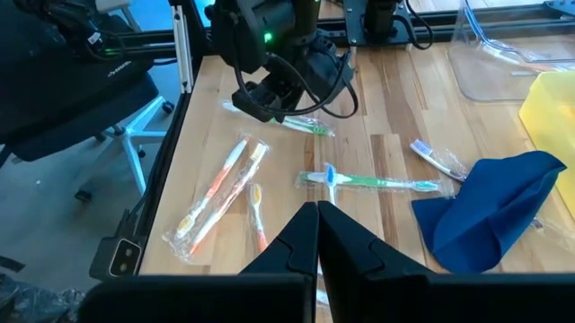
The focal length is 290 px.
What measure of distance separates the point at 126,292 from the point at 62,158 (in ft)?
6.51

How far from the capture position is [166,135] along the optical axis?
49.3 cm

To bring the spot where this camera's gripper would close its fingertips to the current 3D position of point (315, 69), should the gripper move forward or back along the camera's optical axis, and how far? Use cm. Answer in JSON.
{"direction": "forward", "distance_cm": 24.0}

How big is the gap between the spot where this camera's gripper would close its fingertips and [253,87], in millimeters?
274

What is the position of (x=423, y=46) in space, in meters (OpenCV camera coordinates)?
(0.250, -0.222, 0.558)

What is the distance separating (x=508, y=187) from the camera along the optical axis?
0.35m

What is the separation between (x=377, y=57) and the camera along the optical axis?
0.55m

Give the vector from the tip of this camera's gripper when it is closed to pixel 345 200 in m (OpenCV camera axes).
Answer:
(0.060, 0.035, 0.290)

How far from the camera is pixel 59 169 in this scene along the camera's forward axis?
1.54 metres

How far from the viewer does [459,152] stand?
1.394ft

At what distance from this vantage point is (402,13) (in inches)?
22.34

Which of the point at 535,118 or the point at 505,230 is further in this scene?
the point at 535,118

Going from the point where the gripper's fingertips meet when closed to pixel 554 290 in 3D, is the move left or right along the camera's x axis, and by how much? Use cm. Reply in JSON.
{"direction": "right", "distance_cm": 2.1}

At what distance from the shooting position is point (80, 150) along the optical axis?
1595 millimetres

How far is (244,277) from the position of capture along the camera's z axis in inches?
1.38

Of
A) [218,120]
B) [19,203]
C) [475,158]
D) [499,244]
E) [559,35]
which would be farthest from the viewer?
[19,203]

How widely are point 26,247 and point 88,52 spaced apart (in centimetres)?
122.8

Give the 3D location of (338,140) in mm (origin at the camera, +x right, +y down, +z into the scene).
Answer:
(70, -33, 455)

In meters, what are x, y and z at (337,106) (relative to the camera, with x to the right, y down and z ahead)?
(0.074, -0.093, 0.494)

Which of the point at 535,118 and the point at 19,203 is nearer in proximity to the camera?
the point at 535,118

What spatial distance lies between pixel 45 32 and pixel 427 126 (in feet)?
4.63

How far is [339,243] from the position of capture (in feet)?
0.24

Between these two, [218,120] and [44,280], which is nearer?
[218,120]

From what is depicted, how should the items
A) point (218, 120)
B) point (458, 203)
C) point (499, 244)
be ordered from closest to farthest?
point (499, 244) → point (458, 203) → point (218, 120)

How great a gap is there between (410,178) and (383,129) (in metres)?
0.09

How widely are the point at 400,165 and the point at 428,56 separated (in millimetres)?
255

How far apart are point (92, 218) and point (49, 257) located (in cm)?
22.3
